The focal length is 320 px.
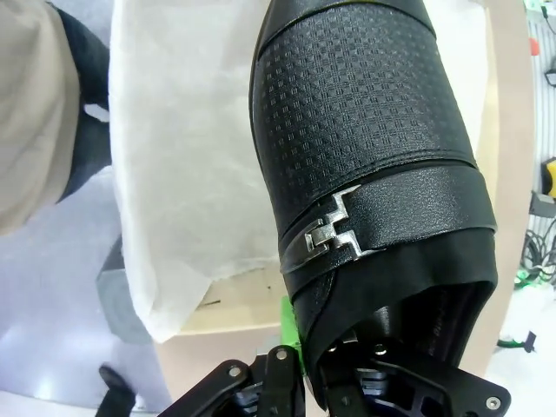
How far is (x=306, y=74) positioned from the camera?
110 mm

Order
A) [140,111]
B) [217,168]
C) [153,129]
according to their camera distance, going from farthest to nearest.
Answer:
1. [217,168]
2. [153,129]
3. [140,111]

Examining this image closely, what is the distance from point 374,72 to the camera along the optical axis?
0.101m

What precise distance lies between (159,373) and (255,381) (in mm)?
1659

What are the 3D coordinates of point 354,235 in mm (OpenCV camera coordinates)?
(23, 7, 94)

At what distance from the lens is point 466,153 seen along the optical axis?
9.7 centimetres

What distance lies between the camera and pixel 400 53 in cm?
10.2

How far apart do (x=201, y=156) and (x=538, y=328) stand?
732 millimetres

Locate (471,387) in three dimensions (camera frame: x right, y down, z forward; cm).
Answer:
(5.6, 5.1, 7.1)

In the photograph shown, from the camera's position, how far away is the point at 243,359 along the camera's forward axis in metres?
0.393

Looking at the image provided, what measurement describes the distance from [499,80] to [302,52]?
422mm

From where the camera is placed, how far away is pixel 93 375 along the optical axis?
1.389 metres

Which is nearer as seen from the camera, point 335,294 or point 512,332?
point 335,294

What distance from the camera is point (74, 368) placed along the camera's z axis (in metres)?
1.366

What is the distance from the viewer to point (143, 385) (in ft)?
4.699

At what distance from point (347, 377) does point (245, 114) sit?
282 millimetres

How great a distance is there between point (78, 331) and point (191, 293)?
1.504m

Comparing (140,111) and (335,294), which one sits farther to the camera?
(140,111)

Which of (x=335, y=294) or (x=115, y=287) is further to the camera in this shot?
(x=115, y=287)

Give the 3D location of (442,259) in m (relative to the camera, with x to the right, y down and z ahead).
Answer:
(0.049, 0.014, 0.086)

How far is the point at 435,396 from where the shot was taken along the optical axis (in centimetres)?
7.5

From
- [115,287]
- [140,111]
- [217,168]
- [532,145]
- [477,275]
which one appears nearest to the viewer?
[477,275]

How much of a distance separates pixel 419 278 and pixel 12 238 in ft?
5.575
